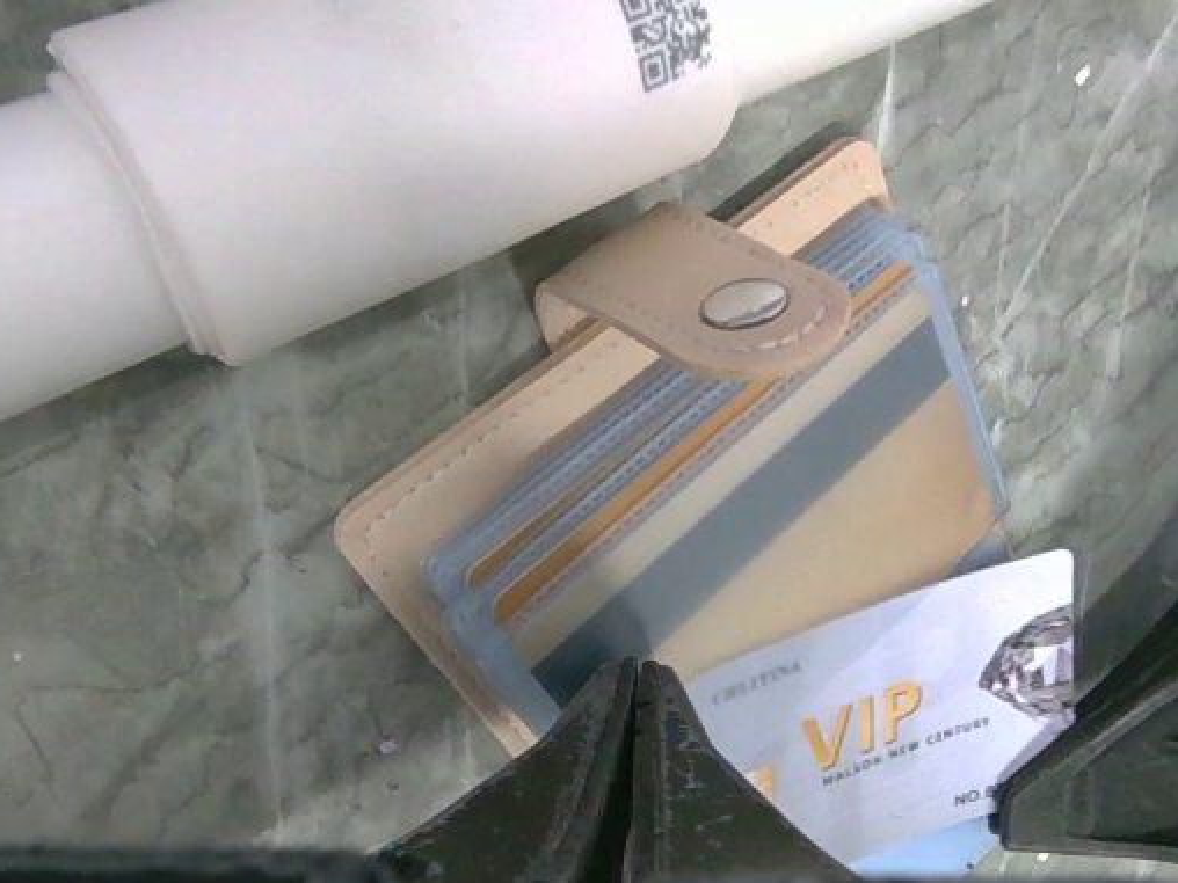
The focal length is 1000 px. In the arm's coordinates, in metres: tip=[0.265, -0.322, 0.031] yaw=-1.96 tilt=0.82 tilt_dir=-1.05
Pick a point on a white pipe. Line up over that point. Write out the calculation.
White pipe: at (279, 156)
Going straight down, the gripper lands at: (577, 642)
Offset right in the picture ≈ -0.048 m
Offset up in the picture ≈ 0.068 m
Picture right, in the arm's axes = (cos(yaw), sin(yaw)) = (cos(-1.96), sin(-1.96)) = (-0.379, -0.925)
Picture up, in the arm's axes = (-sin(yaw), cos(yaw)) = (0.925, -0.379)
Move = offset right * picture right + offset up * picture up = -0.048 * (-0.379, -0.925) + 0.068 * (0.925, -0.379) = (0.081, 0.019) m
Target = tip + move = (0.265, -0.322) + (0.081, 0.019) = (0.346, -0.303) m
Distance to move = sqrt(0.081^2 + 0.019^2) = 0.083 m
Lined up to begin with (within 0.02 m)? 0.083 >= 0.02, so no
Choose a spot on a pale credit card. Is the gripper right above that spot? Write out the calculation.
Pale credit card: at (873, 717)
Going straight down, the gripper lands at: (577, 642)
Offset right in the picture ≈ 0.051 m
Offset up in the picture ≈ -0.020 m
Picture right, in the arm's axes = (cos(yaw), sin(yaw)) = (cos(-1.96), sin(-1.96)) = (-0.379, -0.925)
Picture up, in the arm's axes = (-sin(yaw), cos(yaw)) = (0.925, -0.379)
Move = offset right * picture right + offset up * picture up = 0.051 * (-0.379, -0.925) + (-0.020) * (0.925, -0.379) = (-0.038, -0.040) m
Target = tip + move = (0.265, -0.322) + (-0.038, -0.040) = (0.227, -0.362) m
Distance to move = sqrt((-0.038)^2 + (-0.040)^2) = 0.055 m
Lined up (within 0.02 m)? 0.055 >= 0.02, so no
